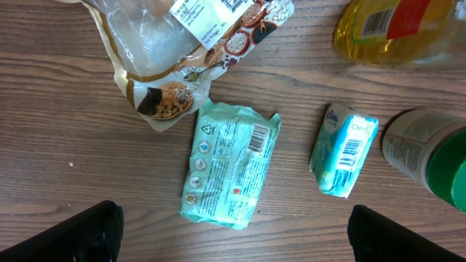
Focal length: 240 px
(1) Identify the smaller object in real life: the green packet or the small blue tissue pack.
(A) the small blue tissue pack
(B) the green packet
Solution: A
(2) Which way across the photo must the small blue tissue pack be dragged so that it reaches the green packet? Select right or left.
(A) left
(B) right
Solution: A
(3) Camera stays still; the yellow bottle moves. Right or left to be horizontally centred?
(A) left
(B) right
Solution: A
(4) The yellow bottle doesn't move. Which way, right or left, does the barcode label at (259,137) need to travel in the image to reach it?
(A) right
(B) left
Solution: A
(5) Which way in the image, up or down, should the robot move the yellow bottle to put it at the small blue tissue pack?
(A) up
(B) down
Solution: B
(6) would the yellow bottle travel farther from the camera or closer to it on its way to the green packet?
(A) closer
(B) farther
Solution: B
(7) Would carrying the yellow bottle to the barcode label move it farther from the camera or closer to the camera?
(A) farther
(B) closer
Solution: A
